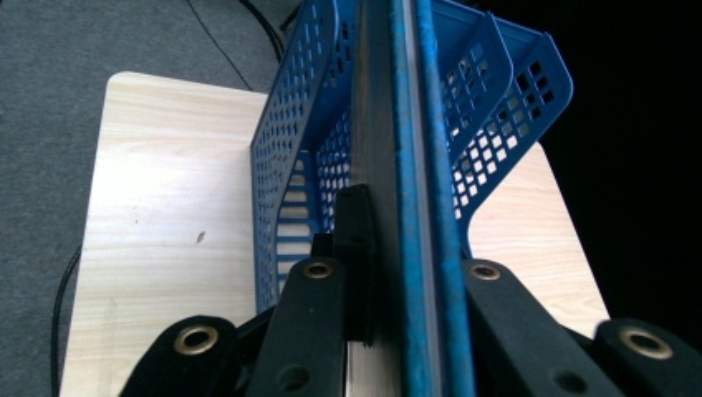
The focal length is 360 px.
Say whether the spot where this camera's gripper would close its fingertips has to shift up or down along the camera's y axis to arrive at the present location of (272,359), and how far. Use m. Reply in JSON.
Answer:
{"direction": "down", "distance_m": 0.017}

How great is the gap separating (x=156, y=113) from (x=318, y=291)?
461 mm

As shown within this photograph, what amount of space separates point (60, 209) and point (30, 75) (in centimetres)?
39.8

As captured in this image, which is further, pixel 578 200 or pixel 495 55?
pixel 578 200

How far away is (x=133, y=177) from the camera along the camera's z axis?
405mm

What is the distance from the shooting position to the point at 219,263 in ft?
1.333

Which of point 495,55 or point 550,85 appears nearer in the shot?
point 495,55

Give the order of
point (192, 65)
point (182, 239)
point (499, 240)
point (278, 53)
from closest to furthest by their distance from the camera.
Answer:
point (182, 239)
point (499, 240)
point (192, 65)
point (278, 53)

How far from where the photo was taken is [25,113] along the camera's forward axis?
920mm

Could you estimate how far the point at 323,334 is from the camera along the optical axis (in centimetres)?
5.9

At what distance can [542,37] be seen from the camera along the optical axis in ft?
1.215

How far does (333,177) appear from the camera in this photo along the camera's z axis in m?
0.437

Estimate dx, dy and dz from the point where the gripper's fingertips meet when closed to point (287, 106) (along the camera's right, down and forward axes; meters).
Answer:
(-0.068, -0.093, 0.222)

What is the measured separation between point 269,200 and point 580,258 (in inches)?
24.05

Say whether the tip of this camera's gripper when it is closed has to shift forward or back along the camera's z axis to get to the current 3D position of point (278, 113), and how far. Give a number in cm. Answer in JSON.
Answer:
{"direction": "forward", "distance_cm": 24.6}

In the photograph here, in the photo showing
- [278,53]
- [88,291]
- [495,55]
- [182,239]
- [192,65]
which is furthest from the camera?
[278,53]

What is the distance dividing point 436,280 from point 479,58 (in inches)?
13.22

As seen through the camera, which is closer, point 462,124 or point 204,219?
point 462,124

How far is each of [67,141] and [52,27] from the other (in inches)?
14.82

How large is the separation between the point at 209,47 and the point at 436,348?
4.533 ft

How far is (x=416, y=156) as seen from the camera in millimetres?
71

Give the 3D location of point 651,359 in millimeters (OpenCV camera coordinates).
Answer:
(46, 25, 55)

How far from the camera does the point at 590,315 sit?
2.061 feet

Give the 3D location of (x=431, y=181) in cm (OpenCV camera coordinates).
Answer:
(1.5, -0.3, 6.8)

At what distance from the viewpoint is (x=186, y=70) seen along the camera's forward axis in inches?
45.65

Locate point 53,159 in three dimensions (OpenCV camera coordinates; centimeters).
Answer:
(-75.4, -9.8, 90.6)

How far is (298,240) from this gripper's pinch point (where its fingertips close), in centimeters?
35.2
